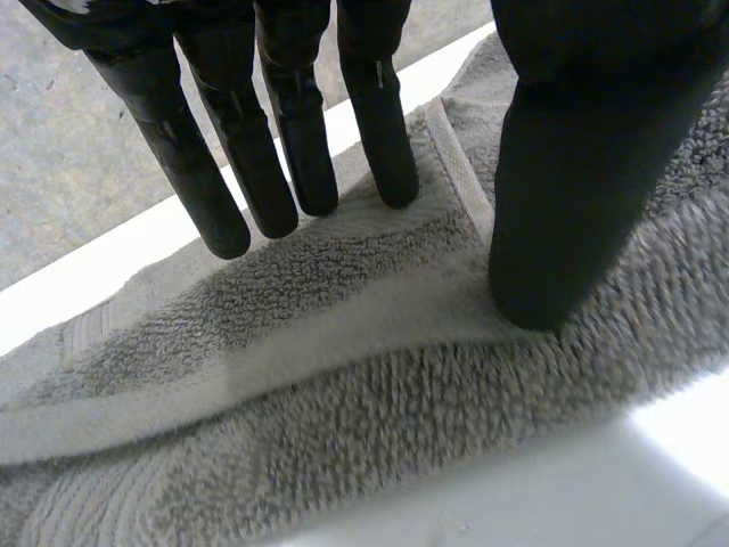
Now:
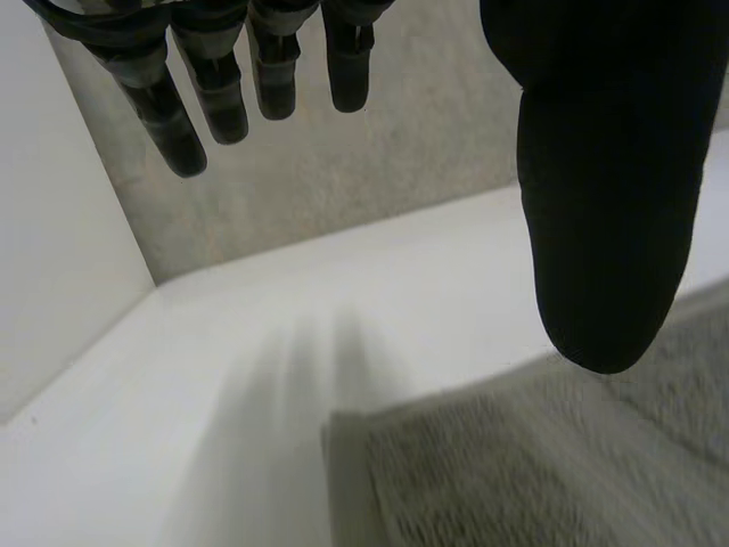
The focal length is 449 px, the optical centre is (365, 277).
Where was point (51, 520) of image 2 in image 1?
out of view
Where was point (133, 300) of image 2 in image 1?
out of view
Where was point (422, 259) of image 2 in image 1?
[144, 266]
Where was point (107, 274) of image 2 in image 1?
out of view
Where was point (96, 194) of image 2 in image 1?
out of view
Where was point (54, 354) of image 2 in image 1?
out of view
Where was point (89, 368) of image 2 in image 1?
out of view
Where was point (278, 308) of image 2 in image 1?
out of view
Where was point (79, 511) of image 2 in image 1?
out of view
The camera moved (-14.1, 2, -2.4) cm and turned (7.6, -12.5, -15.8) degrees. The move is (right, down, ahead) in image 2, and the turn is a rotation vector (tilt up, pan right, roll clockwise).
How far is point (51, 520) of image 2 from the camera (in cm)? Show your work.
Match in image 1: out of view, so can't triangulate
Estimated depth ≈ 19.4 cm
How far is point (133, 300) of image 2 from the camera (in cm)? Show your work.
Match in image 1: out of view, so can't triangulate
Estimated depth ≈ 52.1 cm
